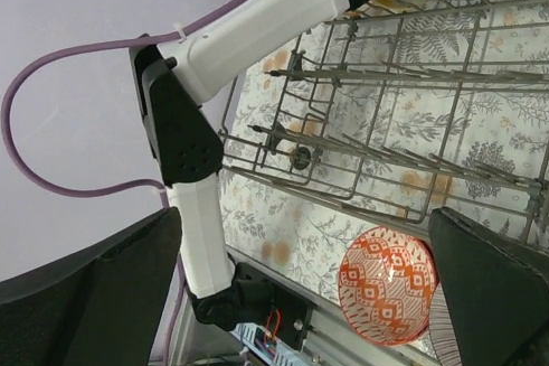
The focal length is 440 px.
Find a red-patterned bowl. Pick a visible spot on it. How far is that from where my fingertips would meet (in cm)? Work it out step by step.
Where the fingertips would meet: pixel (305, 206), depth ≈ 14.9 cm
Red-patterned bowl: pixel (386, 275), depth ≈ 45.9 cm
Ahead = object depth - fingertip depth = 45.9 - 14.9 = 31.0 cm
Right of the fingertips ≈ 8.4 cm
Down from the fingertips ≈ 11.2 cm
Total distance = √(ahead² + right² + down²) = √(31.0² + 8.4² + 11.2²) = 34.0 cm
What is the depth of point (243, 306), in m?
0.609
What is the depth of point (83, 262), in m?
0.090
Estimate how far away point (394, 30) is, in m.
0.616
